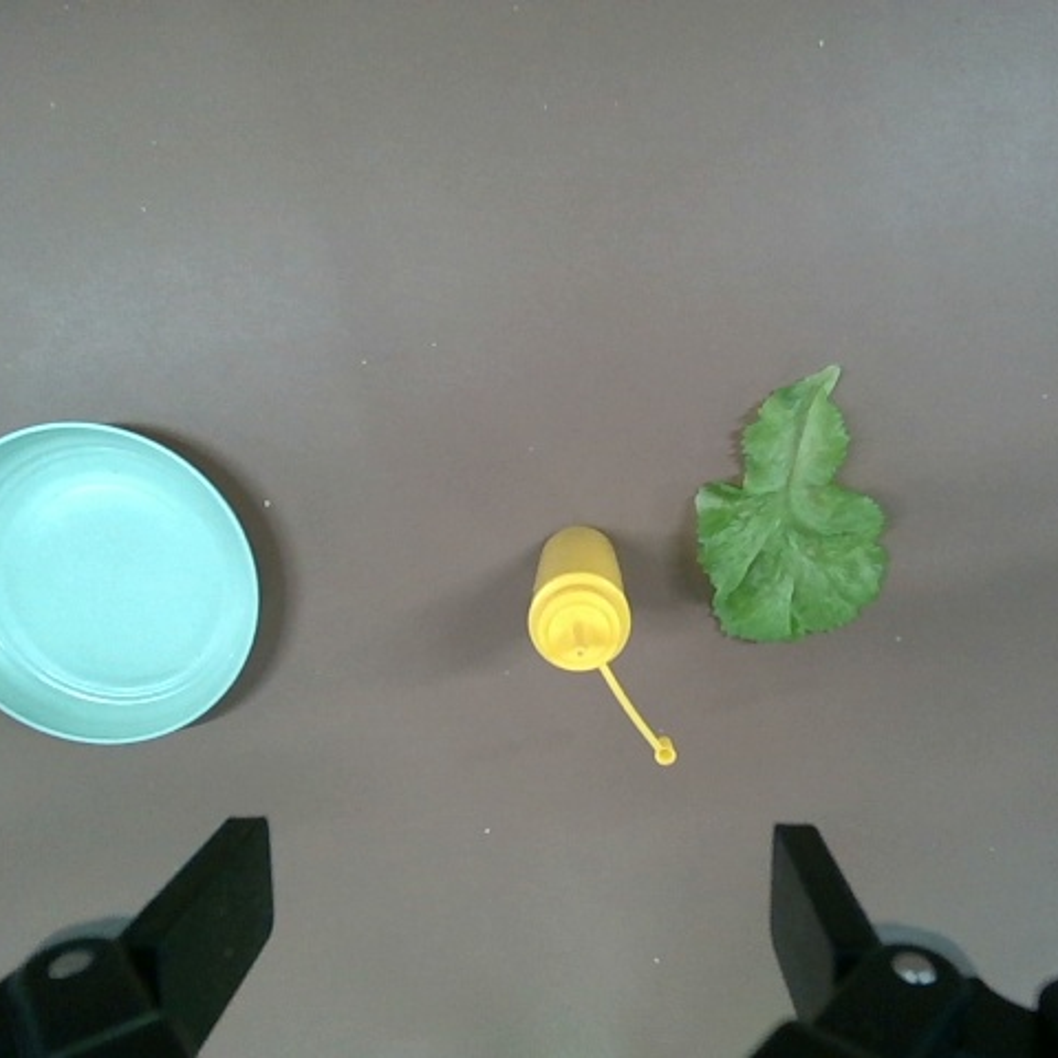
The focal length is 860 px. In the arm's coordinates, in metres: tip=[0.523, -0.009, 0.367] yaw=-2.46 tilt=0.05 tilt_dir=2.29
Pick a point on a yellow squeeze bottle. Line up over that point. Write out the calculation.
Yellow squeeze bottle: at (583, 618)
Spot straight below the gripper: (556, 572)
Error right in the image ≈ 0.012 m
Error up in the image ≈ -0.015 m
Image right, in the arm's axes = (cos(yaw), sin(yaw)) = (cos(-2.46), sin(-2.46)) = (-0.777, -0.630)
Image up, in the arm's axes = (-sin(yaw), cos(yaw)) = (0.630, -0.777)
Move = error right × image right + error up × image up = 0.012 × (-0.777, -0.630) + (-0.015) × (0.630, -0.777) = (-0.019, 0.004) m
Target = tip + move = (0.523, -0.009) + (-0.019, 0.004) = (0.504, -0.005) m
Distance to move = √((-0.019)² + 0.004²) = 0.019 m
Lined up already (within 0.02 m)? 0.019 < 0.02, so yes
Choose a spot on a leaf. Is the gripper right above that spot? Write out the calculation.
Leaf: at (792, 556)
Spot straight below the gripper: (556, 572)
Error right in the image ≈ 0.142 m
Error up in the image ≈ -0.016 m
Image right, in the arm's axes = (cos(yaw), sin(yaw)) = (cos(-2.46), sin(-2.46)) = (-0.777, -0.630)
Image up, in the arm's axes = (-sin(yaw), cos(yaw)) = (0.630, -0.777)
Move = error right × image right + error up × image up = 0.142 × (-0.777, -0.630) + (-0.016) × (0.630, -0.777) = (-0.120, -0.077) m
Target = tip + move = (0.523, -0.009) + (-0.120, -0.077) = (0.403, -0.086) m
Distance to move = √((-0.120)² + (-0.077)²) = 0.143 m
Lined up (within 0.02 m)? 0.143 ≥ 0.02, so no
